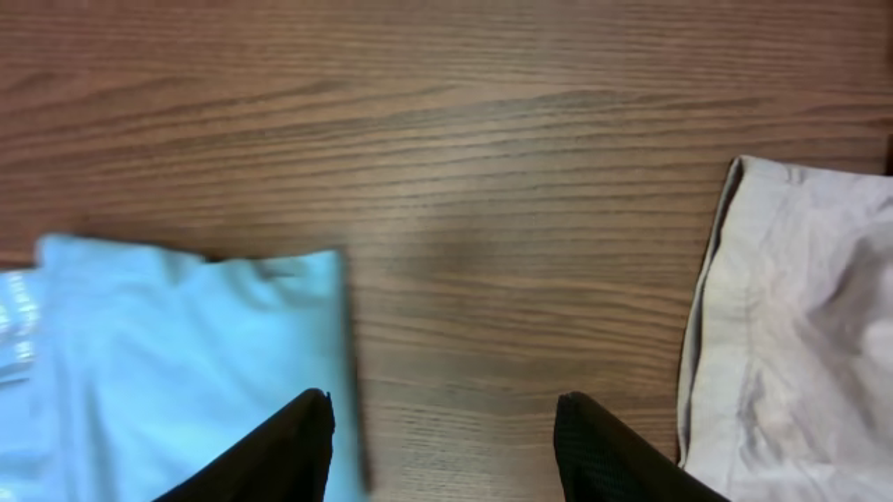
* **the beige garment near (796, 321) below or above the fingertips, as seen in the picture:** above
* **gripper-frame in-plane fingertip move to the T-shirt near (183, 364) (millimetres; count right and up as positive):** -160, -109
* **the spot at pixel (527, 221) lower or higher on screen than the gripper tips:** higher
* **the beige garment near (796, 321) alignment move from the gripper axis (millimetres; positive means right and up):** +218, -85
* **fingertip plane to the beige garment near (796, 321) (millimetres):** 164
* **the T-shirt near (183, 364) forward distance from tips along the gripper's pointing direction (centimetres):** 14.9
